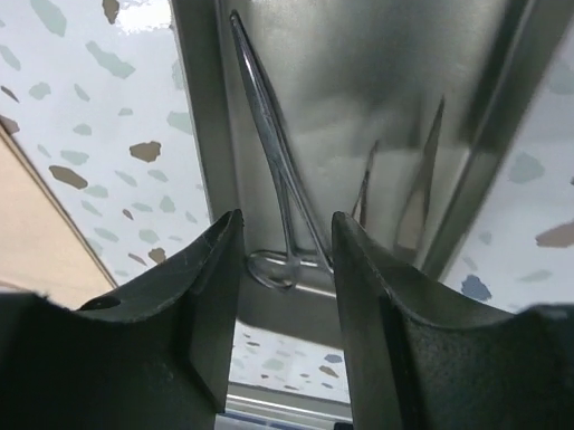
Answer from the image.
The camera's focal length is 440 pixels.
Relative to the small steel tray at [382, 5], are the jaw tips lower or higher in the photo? Lower.
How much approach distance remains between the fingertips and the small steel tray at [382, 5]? 30 mm.
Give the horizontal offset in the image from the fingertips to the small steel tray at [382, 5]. Right 27 mm.
